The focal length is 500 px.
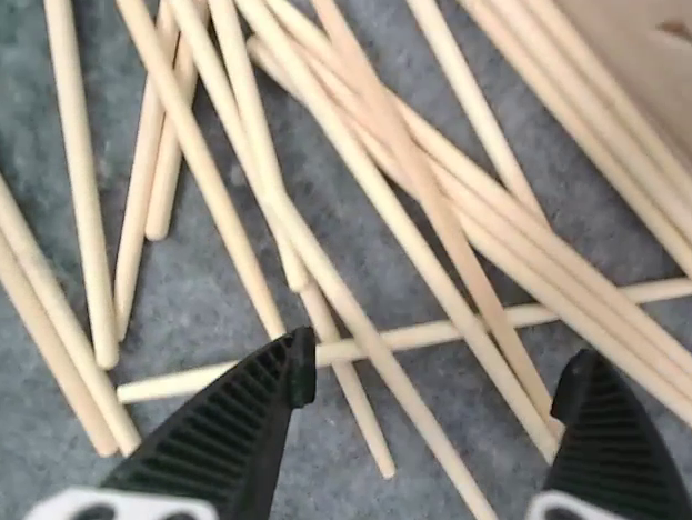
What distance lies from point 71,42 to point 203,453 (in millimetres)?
103

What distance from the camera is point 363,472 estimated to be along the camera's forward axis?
0.155m

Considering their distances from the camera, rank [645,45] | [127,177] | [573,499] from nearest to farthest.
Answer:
[573,499] → [645,45] → [127,177]

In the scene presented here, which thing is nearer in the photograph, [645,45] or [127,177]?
[645,45]

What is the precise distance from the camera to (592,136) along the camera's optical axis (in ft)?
0.447

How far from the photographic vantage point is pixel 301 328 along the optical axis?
121 millimetres

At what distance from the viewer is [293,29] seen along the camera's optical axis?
0.124 meters

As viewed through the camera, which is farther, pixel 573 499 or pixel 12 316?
pixel 12 316

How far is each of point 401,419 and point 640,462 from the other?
0.081 metres

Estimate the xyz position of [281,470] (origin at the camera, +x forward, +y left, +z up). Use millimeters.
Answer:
(153, 20, -64)

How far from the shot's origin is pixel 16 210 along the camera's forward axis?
12.9cm

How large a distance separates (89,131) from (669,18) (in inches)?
5.33

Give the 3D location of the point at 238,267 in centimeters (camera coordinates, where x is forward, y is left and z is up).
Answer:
(13.4, 2.9, -0.2)

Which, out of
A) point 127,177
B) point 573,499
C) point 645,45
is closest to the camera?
point 573,499

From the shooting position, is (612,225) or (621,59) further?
(612,225)

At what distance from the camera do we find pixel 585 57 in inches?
5.09

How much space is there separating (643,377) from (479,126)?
90 mm

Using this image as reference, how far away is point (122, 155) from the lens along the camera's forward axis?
5.20 inches

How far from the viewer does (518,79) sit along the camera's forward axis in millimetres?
135

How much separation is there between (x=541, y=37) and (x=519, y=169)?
0.034m

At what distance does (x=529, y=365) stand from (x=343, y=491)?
69 mm

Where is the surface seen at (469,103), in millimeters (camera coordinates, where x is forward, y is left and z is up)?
(131, -32, 41)

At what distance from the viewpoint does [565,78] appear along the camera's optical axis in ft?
0.431
